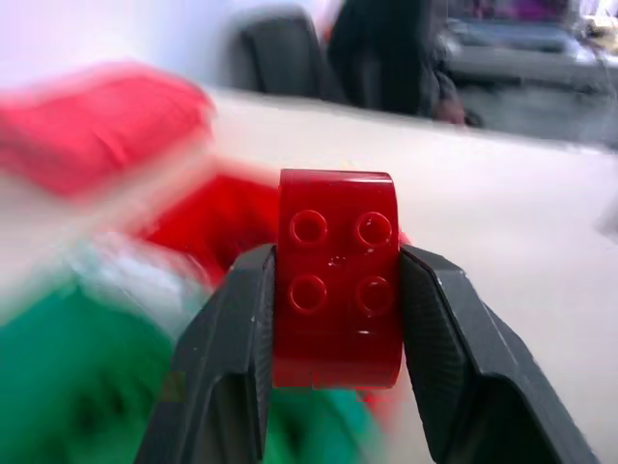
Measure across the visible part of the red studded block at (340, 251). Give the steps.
Real span ≈ 5.5 cm
Edge pixels: (337, 385), (342, 171)
Span in the image = √((342 - 337)² + (385 - 171)²) = 214 px
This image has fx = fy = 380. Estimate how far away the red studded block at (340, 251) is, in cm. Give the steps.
Depth = focal length · real span / span in the image = 380 · 5.5 / 214 = 9.8 cm
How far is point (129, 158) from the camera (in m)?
0.449
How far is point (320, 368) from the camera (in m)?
0.093
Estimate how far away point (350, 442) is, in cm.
16.6
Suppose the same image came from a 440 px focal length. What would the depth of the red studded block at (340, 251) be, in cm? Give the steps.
Depth = focal length · real span / span in the image = 440 · 5.5 / 214 = 11.3 cm
